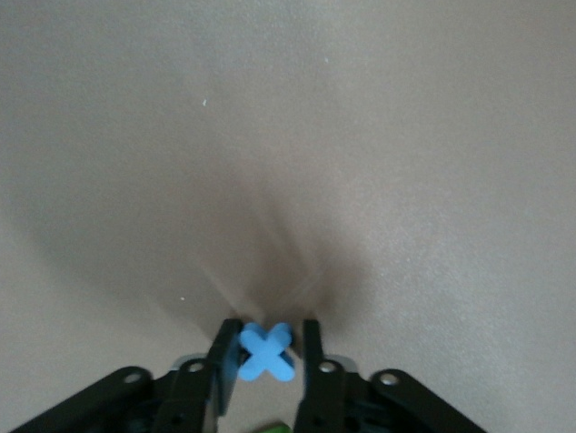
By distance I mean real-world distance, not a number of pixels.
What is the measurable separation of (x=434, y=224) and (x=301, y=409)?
9.3cm

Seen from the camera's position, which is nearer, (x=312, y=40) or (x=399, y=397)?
(x=399, y=397)

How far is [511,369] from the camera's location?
15.4cm

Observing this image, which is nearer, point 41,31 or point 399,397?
point 399,397

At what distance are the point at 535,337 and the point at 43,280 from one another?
0.723 feet

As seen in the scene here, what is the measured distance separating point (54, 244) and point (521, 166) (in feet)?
0.657

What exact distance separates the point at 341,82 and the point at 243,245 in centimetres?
7.7

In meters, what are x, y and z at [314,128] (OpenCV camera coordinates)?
(0.011, -0.035, 0.142)

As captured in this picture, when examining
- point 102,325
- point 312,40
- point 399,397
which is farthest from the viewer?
point 102,325

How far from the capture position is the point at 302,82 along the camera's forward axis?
13.9 cm

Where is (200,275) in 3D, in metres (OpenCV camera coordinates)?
(-0.038, 0.026, 0.155)

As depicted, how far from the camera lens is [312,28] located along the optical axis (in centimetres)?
13.6

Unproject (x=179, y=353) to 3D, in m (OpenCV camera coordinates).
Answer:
(-0.050, 0.063, 0.161)

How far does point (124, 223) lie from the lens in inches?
6.00

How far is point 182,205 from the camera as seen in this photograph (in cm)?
15.0

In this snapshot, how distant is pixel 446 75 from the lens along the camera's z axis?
0.136 metres

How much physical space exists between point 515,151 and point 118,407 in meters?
0.166

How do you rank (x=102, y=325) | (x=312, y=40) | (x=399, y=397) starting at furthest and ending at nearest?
(x=102, y=325) > (x=312, y=40) > (x=399, y=397)

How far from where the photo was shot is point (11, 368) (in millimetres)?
167

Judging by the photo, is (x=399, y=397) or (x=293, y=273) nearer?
(x=399, y=397)

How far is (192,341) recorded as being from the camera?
160mm

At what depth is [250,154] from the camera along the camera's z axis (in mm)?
145

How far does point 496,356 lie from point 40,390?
8.40 inches
